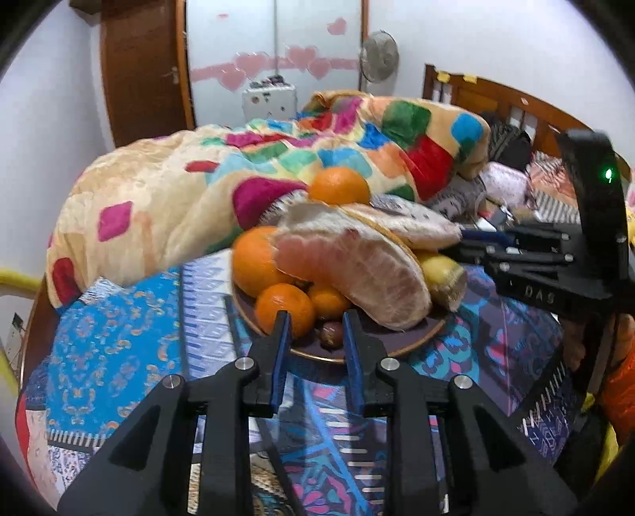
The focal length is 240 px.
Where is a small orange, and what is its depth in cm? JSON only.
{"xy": [281, 296], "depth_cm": 14.6}
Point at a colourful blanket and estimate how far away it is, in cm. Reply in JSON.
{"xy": [155, 205], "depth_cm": 38.1}
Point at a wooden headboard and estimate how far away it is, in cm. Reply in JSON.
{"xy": [472, 93], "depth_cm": 94.9}
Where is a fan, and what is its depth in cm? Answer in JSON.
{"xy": [380, 54], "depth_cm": 122.0}
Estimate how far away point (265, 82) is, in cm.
137.0
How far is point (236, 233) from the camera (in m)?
0.39
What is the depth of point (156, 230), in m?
0.36
